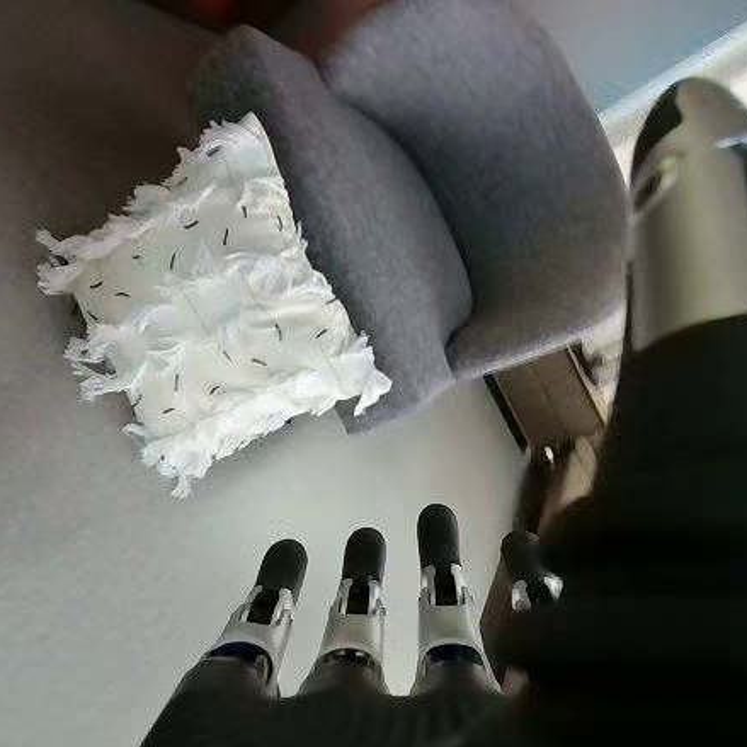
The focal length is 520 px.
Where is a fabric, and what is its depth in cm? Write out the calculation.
Position in the image: (223, 339)
Opposite edges: (136, 190), (259, 436)
Apparent size = √((259 - 136)² + (436 - 190)²) = 275 px
Real size ≈ 38.7 cm
Depth = focal length × real size / apparent size = 520 × 38.7 / 275 = 73.2 cm
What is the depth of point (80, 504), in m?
0.72
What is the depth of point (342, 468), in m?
1.23
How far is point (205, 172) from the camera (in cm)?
69.1
